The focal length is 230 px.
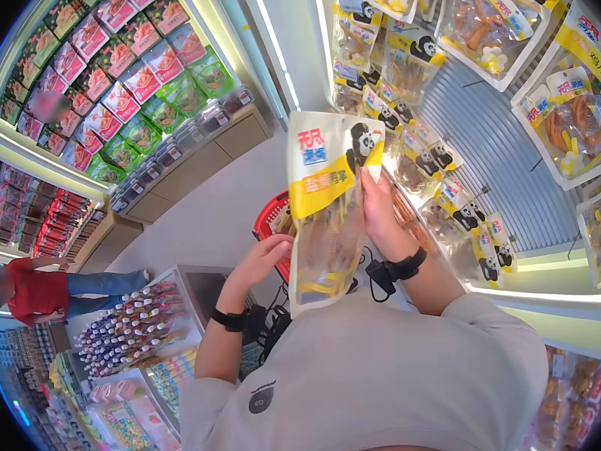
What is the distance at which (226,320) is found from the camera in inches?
14.95

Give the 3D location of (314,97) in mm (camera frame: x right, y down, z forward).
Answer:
(74, -725, 1170)

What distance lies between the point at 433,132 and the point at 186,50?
4.356ft

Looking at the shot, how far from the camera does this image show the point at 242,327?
40.0 centimetres

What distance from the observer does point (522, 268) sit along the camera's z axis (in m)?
0.484

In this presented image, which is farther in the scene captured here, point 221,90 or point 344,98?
point 221,90

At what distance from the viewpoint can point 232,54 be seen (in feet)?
4.159

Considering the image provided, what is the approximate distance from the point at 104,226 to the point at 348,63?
7.465 feet

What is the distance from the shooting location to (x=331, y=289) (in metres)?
0.365

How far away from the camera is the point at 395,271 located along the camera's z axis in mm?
378

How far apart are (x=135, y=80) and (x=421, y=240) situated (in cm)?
170.4

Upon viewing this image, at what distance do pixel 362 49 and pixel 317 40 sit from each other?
271 millimetres

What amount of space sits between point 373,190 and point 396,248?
0.341 ft

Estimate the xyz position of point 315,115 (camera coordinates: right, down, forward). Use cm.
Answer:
(1.6, -12.5, 24.4)

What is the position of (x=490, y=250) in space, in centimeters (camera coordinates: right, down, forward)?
(60.8, 8.5, 55.6)

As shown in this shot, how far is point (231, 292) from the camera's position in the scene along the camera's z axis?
39.5cm

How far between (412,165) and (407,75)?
33.2 centimetres

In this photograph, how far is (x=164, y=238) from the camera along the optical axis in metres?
2.006

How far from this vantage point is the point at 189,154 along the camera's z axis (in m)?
1.420
